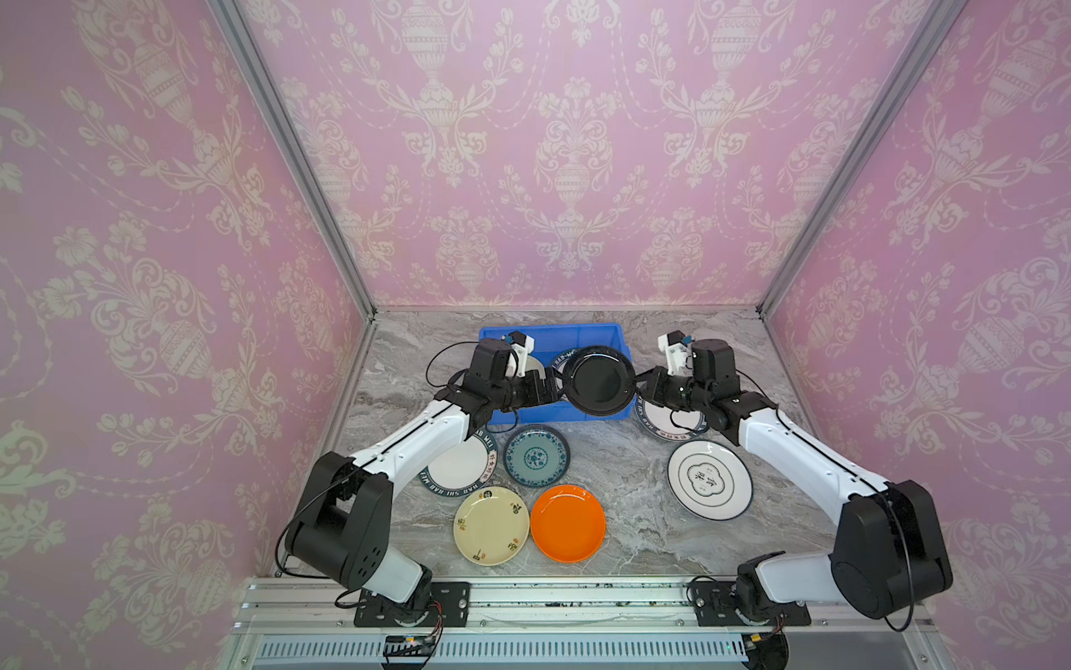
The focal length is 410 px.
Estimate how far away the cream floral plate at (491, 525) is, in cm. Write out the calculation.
Real size ~ 14.5 cm
Opposite edges: (464, 552), (518, 498)
Size in the image = sqrt((518 - 464)**2 + (552 - 498)**2) = 76 px
Distance from the camera = focal length * real size / size in the image = 410 * 14.5 / 76 = 78.2 cm
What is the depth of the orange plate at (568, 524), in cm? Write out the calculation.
Real size ~ 14.8 cm
Opposite edges: (540, 496), (595, 551)
Size in the image = sqrt((595 - 540)**2 + (551 - 496)**2) = 78 px
Distance from the camera = focal length * real size / size in the image = 410 * 14.8 / 78 = 77.8 cm
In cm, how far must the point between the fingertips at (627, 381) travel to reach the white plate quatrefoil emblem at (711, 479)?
29.2
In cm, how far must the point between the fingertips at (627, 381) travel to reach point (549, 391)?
18.5
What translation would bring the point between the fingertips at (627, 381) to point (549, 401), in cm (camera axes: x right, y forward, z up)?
-16.1, -9.1, -2.9
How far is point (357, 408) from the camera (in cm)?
103.2
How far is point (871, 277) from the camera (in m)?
0.884
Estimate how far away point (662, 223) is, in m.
1.049
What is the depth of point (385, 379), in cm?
108.3
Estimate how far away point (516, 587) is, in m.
0.790
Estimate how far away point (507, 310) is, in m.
1.243
